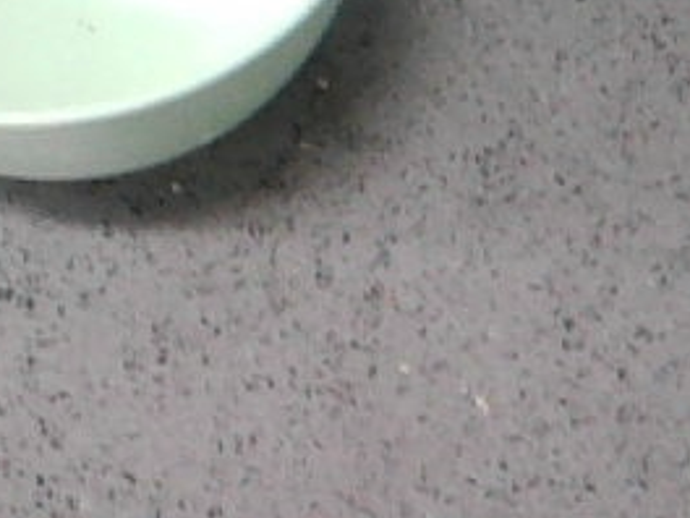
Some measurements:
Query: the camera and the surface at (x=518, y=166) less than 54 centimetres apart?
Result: yes
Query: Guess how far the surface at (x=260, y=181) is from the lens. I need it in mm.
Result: 288
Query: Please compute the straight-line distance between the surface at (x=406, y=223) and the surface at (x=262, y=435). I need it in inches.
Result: 2.3
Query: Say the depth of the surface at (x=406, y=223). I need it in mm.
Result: 282
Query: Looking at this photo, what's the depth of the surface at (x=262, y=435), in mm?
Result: 259
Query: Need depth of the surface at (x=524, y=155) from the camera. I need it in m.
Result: 0.291
